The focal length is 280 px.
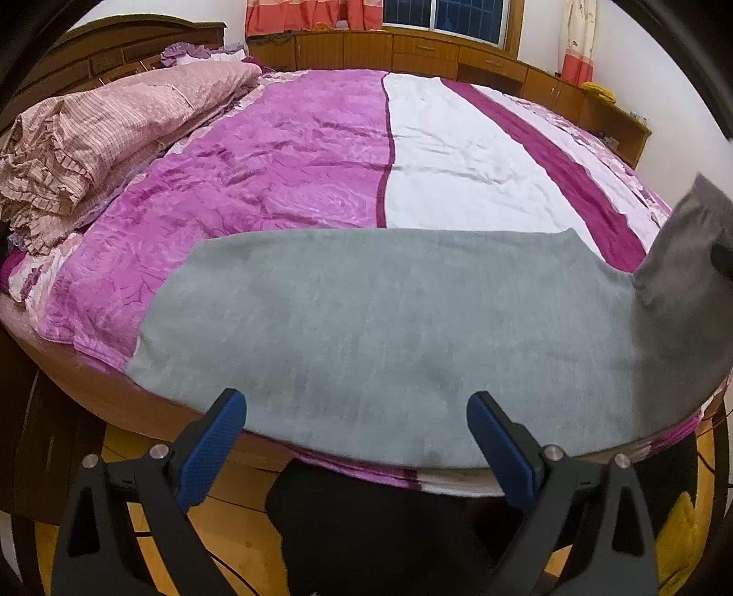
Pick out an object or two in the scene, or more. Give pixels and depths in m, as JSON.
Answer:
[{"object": "bed", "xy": [284, 174], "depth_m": 0.310}]

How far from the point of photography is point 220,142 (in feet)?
1.229

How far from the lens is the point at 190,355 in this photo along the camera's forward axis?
15.8cm

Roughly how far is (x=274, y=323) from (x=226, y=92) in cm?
80.0

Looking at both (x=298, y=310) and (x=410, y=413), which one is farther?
(x=298, y=310)

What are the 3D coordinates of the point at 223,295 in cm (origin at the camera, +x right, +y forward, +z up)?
(-9.3, 18.4, 1.2)

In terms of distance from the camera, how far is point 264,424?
14.4 centimetres

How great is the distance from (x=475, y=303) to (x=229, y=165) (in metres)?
0.366

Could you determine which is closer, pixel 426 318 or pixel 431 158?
pixel 426 318

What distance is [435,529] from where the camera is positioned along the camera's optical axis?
122 mm

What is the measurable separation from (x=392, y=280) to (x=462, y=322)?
0.056 metres

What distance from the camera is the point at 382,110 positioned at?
1.667ft

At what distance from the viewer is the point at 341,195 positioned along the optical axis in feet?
0.908

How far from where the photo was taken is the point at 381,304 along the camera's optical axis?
18.1 cm

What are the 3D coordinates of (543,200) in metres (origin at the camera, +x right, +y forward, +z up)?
(0.266, 0.306, 0.157)

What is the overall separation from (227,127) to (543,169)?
25.46 inches

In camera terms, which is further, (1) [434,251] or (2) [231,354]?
(1) [434,251]

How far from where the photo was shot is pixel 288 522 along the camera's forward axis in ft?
0.456
